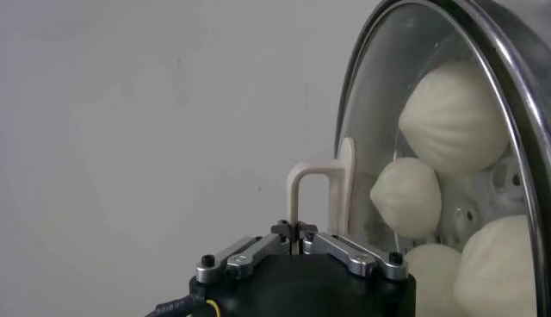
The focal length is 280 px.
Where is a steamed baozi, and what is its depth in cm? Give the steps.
Pixel: (452, 116)
Opposite edges: (426, 74), (477, 169)
Apparent size = sqrt((477 - 426)^2 + (169 - 74)^2) = 108 px
True size: about 7.3 cm
Distance = focal length * true size / apparent size = 280 * 7.3 / 108 = 18.9 cm
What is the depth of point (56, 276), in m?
0.564
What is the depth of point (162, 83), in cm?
49.5
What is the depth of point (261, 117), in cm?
50.5
